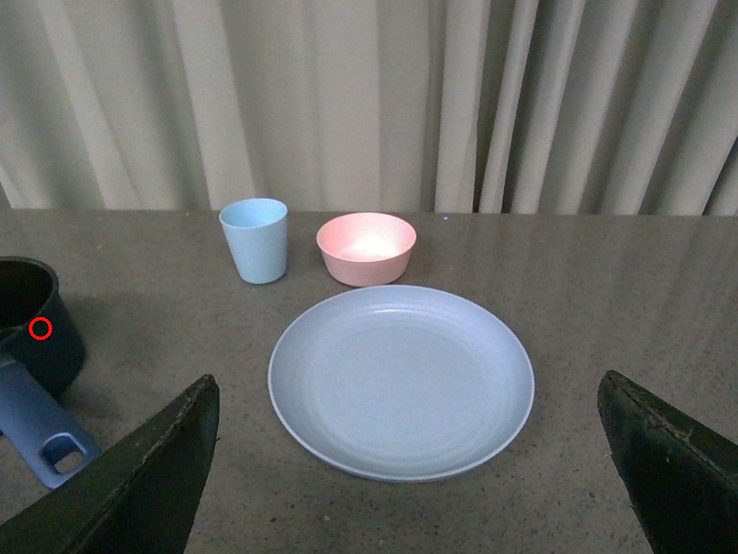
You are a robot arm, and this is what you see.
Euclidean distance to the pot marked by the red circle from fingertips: 40.3 cm
